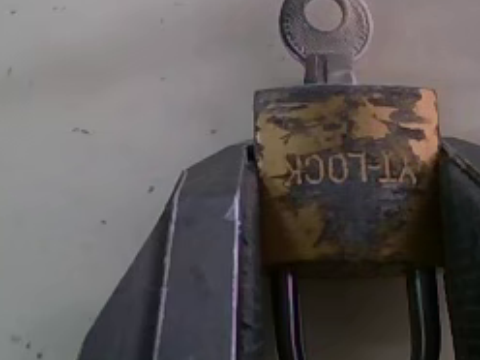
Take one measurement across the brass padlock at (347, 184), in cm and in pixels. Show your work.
Real span ≈ 2.2 cm
Edges: (347, 86), (347, 264)
Span in pixels = 264 − 86 = 178 px
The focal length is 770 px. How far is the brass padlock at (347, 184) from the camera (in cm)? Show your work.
Depth = focal length × real span / span in pixels = 770 × 2.2 / 178 = 9.5 cm
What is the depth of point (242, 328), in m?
0.066
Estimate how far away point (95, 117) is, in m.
0.112
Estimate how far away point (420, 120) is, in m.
0.093
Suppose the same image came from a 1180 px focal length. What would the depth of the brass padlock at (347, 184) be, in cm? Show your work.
Depth = focal length × real span / span in pixels = 1180 × 2.2 / 178 = 14.6 cm
